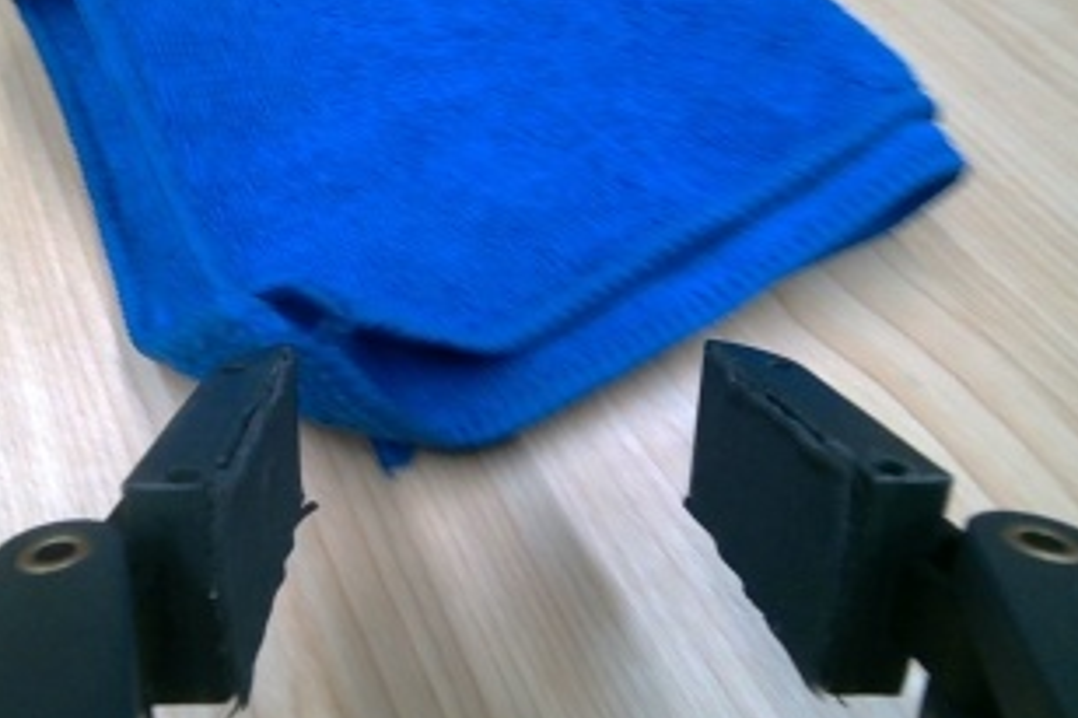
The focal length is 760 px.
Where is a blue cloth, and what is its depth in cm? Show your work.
Pixel: (470, 145)
Edges: (89, 185), (946, 185)
Apparent size = 946 − 89 = 857 px
Physical size ≈ 16.6 cm
Depth = focal length × physical size ÷ apparent size = 760 × 16.6 ÷ 857 = 14.7 cm
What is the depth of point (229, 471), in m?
0.068
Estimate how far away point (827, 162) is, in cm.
14.0
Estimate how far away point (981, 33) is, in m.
0.195
